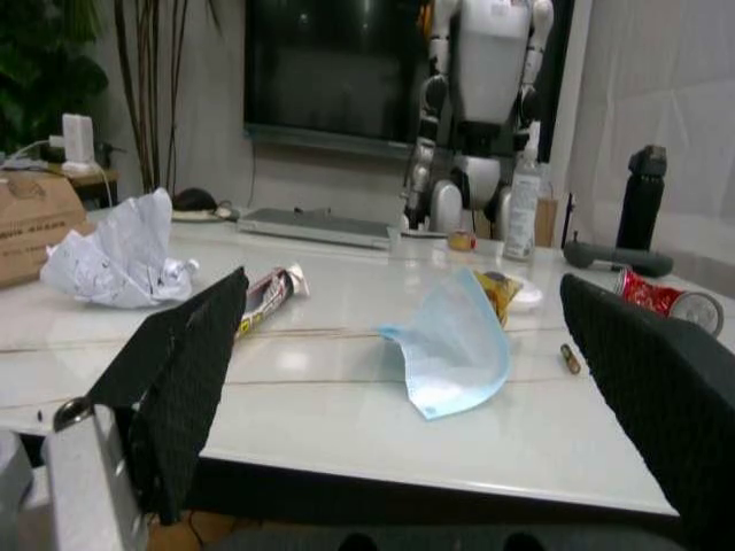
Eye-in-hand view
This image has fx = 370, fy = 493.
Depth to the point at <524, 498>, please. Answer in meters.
Around 0.239 meters.
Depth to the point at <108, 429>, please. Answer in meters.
Around 0.065 meters.
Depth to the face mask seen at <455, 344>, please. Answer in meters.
Around 0.344 meters.
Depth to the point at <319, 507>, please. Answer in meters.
Around 0.247 meters.
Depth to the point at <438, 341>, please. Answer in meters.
Around 0.340 meters.
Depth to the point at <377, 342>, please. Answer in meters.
Around 0.399 meters.
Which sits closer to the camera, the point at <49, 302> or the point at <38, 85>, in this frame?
I'd say the point at <49, 302>.
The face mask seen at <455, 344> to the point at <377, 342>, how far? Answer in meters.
Around 0.090 meters, point to point.
